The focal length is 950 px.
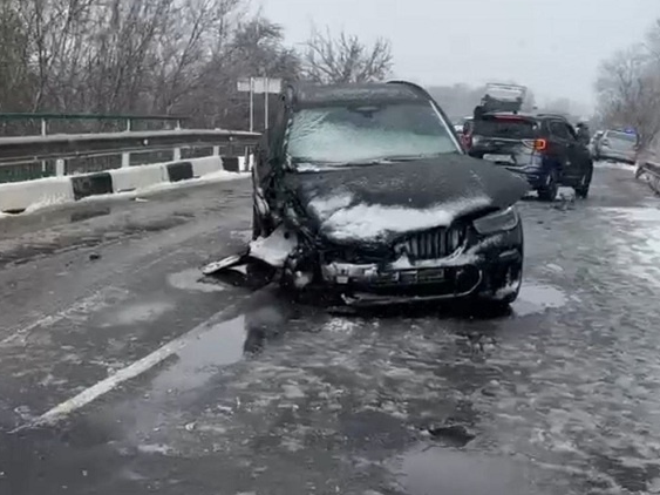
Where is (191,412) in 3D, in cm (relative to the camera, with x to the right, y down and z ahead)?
(-74, 88, 506)

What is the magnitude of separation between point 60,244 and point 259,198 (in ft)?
9.67

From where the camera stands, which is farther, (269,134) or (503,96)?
(503,96)

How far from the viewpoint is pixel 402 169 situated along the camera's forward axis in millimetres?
8243

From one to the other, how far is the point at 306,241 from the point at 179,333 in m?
1.30

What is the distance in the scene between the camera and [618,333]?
7.12 meters

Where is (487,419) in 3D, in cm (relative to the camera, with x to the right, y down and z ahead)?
(84, 92, 507)

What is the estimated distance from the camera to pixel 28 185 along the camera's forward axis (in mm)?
14415

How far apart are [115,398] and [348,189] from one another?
3036 mm

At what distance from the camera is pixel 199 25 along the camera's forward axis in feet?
137

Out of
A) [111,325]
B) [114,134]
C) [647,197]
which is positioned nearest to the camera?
[111,325]

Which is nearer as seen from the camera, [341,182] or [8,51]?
[341,182]

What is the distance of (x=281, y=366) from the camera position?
5977 mm

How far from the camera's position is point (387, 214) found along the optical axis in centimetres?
729

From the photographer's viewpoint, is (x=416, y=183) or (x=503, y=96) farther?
(x=503, y=96)

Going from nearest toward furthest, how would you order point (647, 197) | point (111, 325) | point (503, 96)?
point (111, 325), point (647, 197), point (503, 96)

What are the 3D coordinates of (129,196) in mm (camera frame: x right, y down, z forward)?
(-3528, -898, 16742)

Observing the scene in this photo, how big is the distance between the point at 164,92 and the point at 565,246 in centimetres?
3085

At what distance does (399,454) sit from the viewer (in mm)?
4507

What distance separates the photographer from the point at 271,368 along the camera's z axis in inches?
233

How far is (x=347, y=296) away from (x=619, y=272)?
3.89 metres

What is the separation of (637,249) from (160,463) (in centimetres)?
888

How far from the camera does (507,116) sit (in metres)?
19.4
